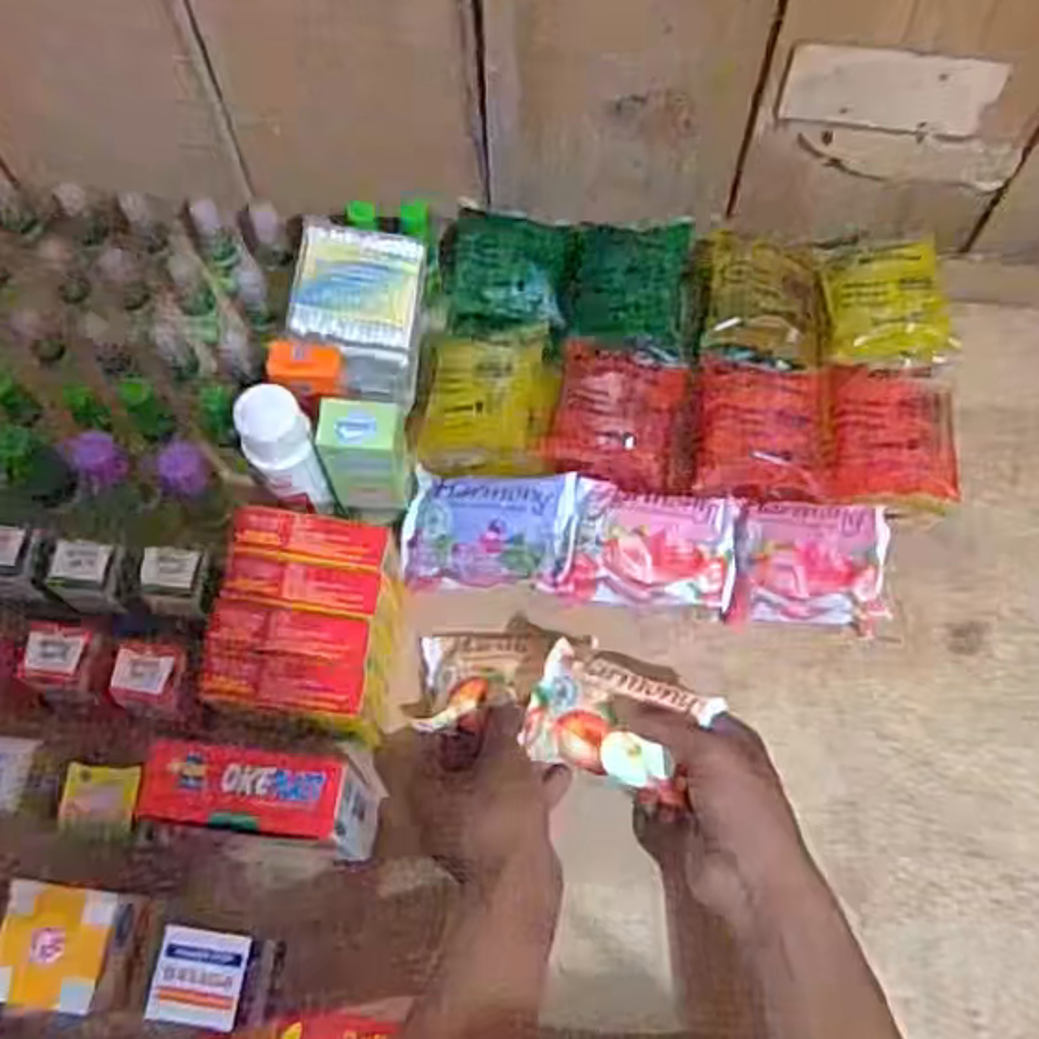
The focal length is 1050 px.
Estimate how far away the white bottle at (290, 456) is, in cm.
60.0
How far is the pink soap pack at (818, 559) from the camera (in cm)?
63.0
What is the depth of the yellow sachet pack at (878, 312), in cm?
66.2
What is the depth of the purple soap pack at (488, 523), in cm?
63.2
